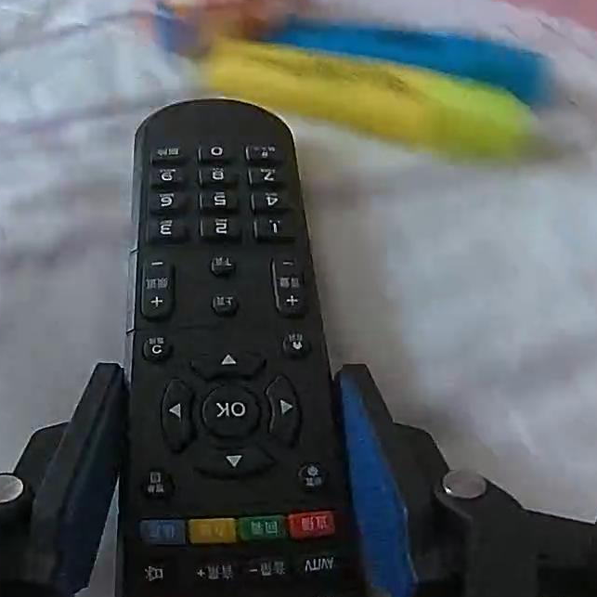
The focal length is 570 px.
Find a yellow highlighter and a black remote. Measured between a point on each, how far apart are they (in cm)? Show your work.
Yellow highlighter: pixel (390, 101), depth ≈ 15.6 cm
Black remote: pixel (240, 591), depth ≈ 7.9 cm
Offset across the image ≈ 10.5 cm
Depth offset = 15.6 - 7.9 = 7.7 cm
Total distance = √(offset across the image² + depth offset²) = √(10.5² + 7.7²) = 13.0 cm
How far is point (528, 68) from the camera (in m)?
0.158
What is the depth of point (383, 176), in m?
0.153
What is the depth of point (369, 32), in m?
0.180
